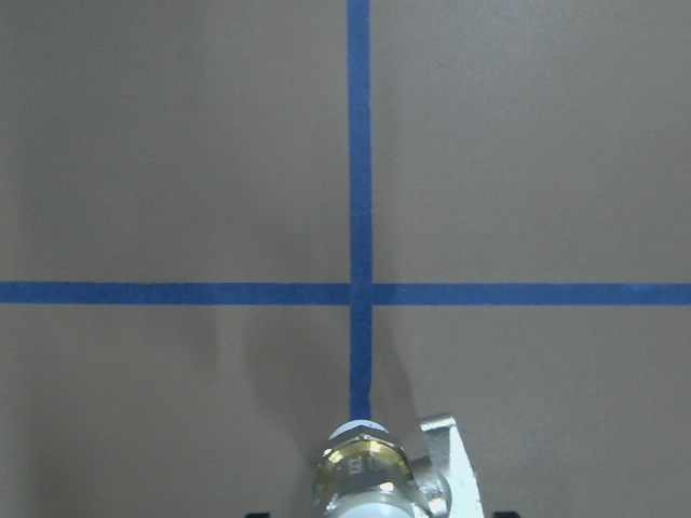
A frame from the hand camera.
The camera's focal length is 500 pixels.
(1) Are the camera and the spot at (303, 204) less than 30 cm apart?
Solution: Yes.
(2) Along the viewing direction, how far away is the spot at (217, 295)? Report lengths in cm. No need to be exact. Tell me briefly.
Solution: About 23 cm from the camera.
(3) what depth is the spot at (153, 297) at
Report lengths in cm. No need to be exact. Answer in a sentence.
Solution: I'd say 23 cm.
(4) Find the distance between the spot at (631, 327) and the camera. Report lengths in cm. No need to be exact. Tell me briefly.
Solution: 23 cm, roughly.
